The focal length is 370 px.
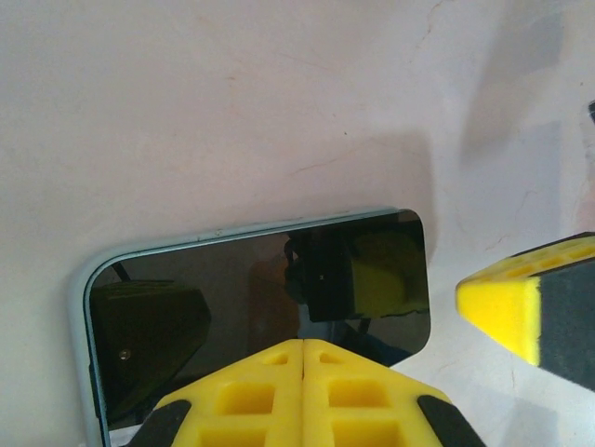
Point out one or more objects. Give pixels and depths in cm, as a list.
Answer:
- case (82, 318): 10.7 cm

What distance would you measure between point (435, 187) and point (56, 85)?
0.190 metres

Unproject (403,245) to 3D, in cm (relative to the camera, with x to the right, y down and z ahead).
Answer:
(5.4, 1.1, 18.7)

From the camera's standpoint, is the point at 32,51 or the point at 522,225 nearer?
the point at 32,51

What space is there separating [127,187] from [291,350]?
0.240 ft

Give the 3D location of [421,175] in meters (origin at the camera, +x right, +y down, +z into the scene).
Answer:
(0.071, -0.027, 0.209)

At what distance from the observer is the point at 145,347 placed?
0.113 meters

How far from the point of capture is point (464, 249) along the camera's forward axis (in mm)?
237

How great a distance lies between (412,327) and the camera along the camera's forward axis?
0.635 ft

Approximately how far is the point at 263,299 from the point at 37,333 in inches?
2.81

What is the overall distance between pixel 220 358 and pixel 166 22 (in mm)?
117

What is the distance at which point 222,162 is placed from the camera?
13.5 centimetres

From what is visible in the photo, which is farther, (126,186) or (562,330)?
(562,330)

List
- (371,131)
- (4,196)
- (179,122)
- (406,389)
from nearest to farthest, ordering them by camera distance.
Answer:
(406,389) < (4,196) < (179,122) < (371,131)

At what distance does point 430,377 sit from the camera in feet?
0.698

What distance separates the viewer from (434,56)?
8.63 inches

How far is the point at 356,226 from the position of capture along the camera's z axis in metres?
0.171

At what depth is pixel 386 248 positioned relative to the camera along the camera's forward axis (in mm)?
180
